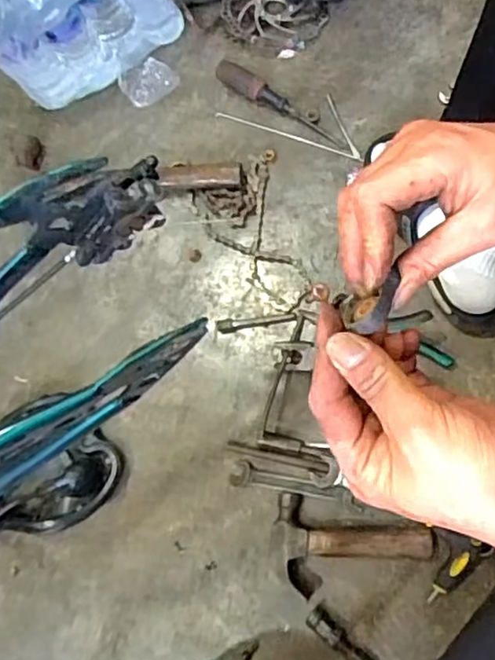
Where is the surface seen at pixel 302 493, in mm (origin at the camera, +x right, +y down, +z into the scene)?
(70, 179, 743)

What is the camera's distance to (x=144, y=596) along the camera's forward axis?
0.786 m

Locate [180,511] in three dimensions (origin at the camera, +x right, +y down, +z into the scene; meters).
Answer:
(-0.066, 0.202, 0.789)

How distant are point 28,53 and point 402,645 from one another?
2.683 ft

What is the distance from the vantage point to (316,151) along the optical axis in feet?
2.698

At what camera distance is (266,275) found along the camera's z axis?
813 mm

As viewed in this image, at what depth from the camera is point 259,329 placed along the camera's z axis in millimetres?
797

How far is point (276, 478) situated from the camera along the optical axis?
0.756 meters

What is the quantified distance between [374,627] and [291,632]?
9.0 cm

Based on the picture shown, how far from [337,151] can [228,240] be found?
19.0 cm

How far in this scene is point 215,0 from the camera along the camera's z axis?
891 millimetres

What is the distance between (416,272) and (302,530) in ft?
1.548

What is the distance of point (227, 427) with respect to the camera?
788 mm

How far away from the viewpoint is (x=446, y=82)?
79.1cm

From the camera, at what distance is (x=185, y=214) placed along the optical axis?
33.31 inches

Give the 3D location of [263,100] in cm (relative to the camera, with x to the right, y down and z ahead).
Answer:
(2.6, -32.0, 84.1)

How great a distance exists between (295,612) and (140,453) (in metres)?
0.251
